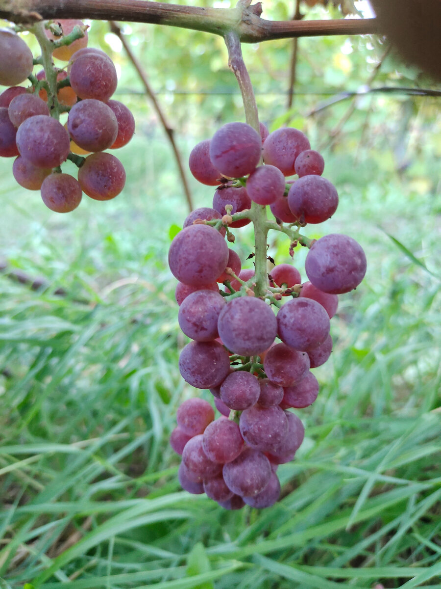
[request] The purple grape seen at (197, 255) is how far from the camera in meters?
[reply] Roughly 0.154 m
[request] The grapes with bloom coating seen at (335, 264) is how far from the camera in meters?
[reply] Roughly 0.152 m
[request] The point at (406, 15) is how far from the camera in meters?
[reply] Roughly 0.132 m
